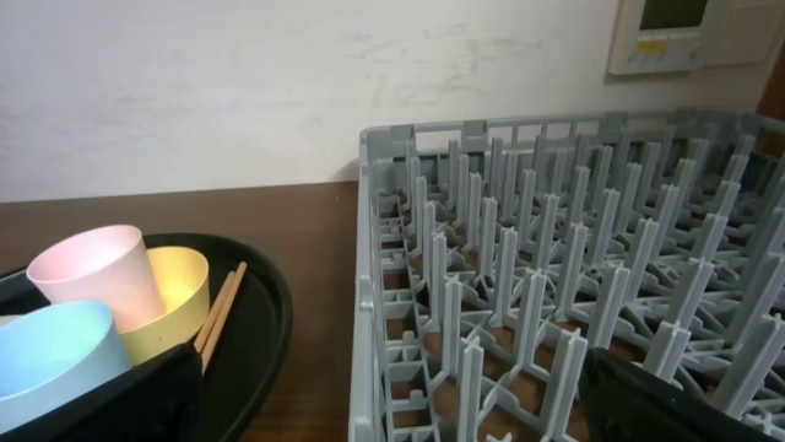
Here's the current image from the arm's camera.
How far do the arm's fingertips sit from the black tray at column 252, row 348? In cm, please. roughly 26.6cm
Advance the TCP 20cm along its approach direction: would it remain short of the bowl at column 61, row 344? no
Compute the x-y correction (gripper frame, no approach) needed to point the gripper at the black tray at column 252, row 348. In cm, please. left: 11.3cm and down: 15.9cm
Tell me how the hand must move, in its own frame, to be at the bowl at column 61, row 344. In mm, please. left: 213mm, down: 109mm and forward: 126mm
